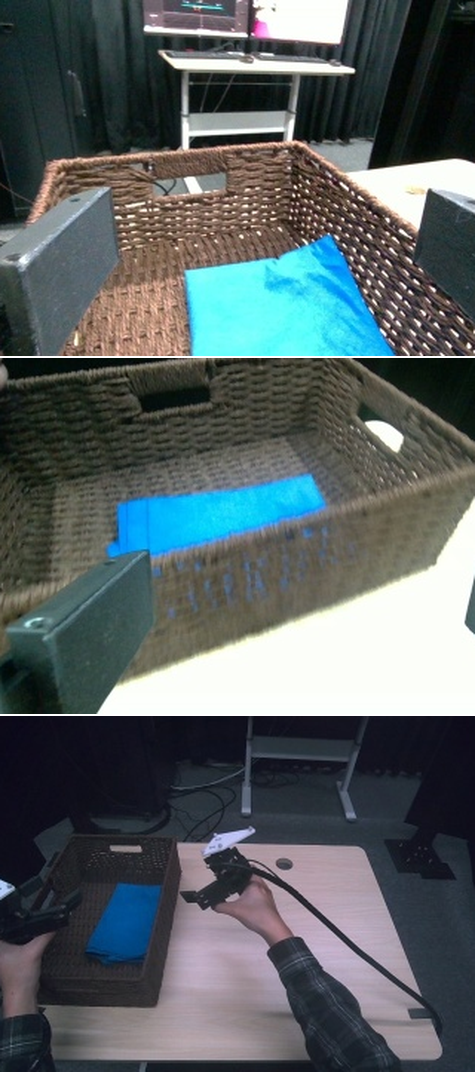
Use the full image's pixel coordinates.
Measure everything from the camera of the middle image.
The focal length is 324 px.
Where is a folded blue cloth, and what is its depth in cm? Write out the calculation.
Location: (219, 516)
Endpoints: (119, 531), (325, 501)
Size in pixels = sqrt((325 - 119)^2 + (531 - 501)^2) = 208 px
Physical size ≈ 20.4 cm
Distance = focal length * physical size / size in pixels = 324 * 20.4 / 208 = 31.8 cm
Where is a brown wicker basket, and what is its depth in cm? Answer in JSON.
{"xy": [407, 498], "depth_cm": 21.1}
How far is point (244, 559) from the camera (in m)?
0.192
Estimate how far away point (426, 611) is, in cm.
29.1
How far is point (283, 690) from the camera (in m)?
0.242
